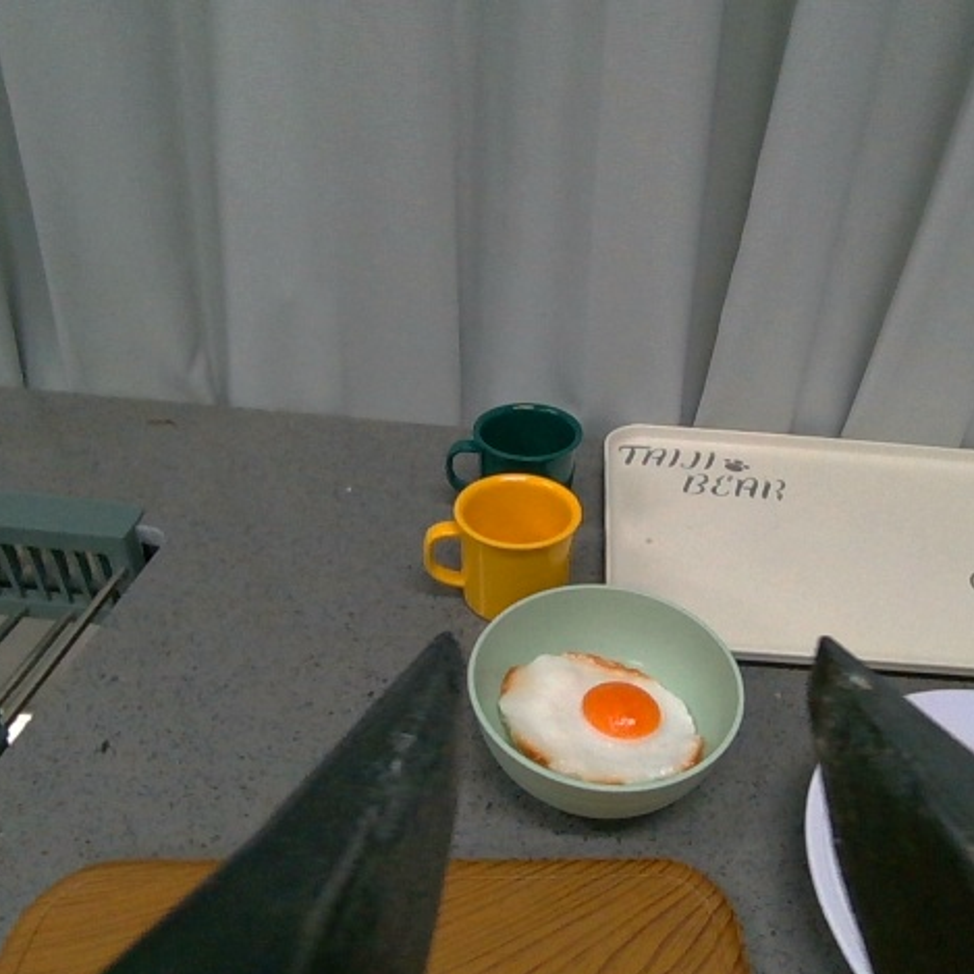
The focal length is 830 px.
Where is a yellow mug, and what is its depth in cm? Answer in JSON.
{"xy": [516, 524], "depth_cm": 54.0}
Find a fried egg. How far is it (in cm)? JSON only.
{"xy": [588, 717], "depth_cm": 42.4}
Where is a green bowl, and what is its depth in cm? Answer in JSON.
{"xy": [644, 632], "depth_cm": 46.1}
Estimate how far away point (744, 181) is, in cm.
61.4
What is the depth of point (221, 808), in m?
0.397
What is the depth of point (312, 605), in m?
0.530
